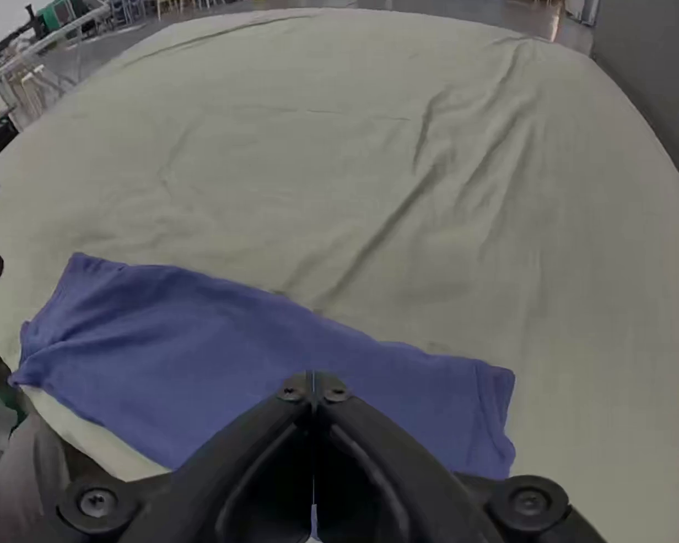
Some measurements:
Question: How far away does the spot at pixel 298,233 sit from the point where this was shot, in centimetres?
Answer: 35.7

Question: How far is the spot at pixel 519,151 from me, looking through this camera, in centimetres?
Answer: 43.1

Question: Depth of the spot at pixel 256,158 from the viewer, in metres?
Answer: 0.433

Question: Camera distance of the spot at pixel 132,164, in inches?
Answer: 17.7

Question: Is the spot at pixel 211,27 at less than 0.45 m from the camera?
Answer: No.

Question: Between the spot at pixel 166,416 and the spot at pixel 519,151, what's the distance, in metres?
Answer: 0.585

